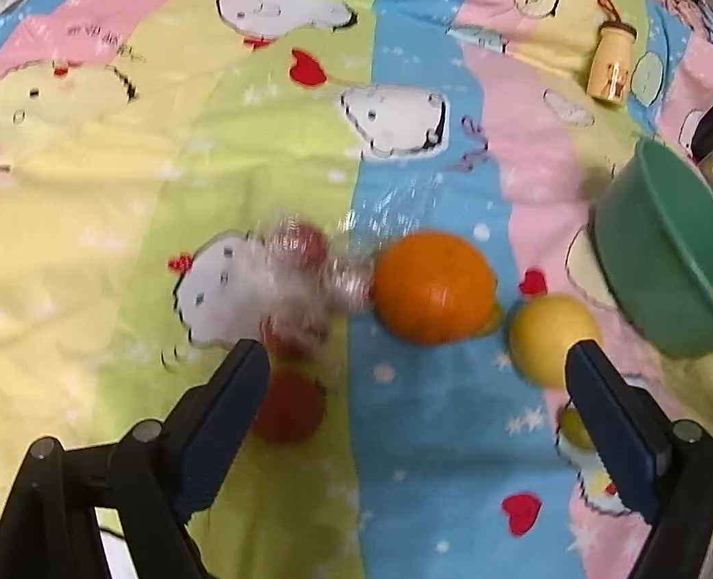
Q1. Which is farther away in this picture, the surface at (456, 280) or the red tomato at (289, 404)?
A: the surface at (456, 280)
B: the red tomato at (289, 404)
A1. A: the surface at (456, 280)

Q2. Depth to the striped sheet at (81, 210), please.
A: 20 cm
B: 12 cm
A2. A: 20 cm

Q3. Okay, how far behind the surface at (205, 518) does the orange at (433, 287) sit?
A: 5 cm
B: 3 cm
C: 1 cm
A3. A: 5 cm

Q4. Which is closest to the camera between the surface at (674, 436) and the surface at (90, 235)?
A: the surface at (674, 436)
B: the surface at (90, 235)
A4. A: the surface at (674, 436)

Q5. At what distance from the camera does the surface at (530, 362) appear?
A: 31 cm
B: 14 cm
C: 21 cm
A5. C: 21 cm

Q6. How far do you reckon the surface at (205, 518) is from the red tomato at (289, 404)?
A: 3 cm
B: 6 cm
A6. B: 6 cm

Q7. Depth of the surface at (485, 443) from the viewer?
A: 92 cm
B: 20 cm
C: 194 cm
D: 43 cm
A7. B: 20 cm

